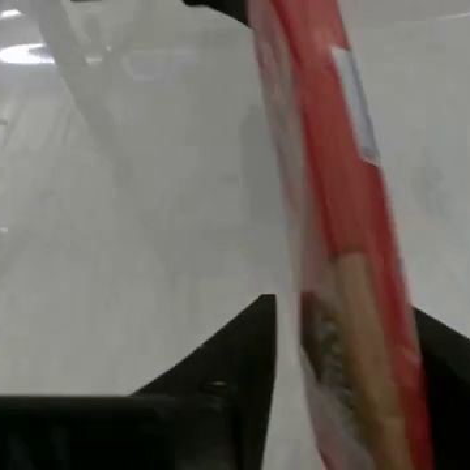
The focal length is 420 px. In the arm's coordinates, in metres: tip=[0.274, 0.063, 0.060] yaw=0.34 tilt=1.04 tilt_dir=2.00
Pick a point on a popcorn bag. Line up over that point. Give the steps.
Popcorn bag: at (359, 344)
Going straight down, the gripper lands at: (321, 310)
Offset right in the image ≈ 0.006 m
Offset up in the image ≈ -0.027 m
Image right, in the arm's axes = (cos(yaw), sin(yaw)) = (cos(0.34), sin(0.34)) = (0.943, 0.333)
Image up, in the arm's axes = (-sin(yaw), cos(yaw)) = (-0.333, 0.943)
Move = offset right · image right + offset up · image up = 0.006 · (0.943, 0.333) + (-0.027) · (-0.333, 0.943) = (0.015, -0.023) m
Goal = tip + move = (0.274, 0.063) + (0.015, -0.023) = (0.289, 0.040) m
Length of the move = √(0.015² + (-0.023)²) = 0.027 m
Lined up already (within 0.02 m)? 0.027 ≥ 0.02, so no
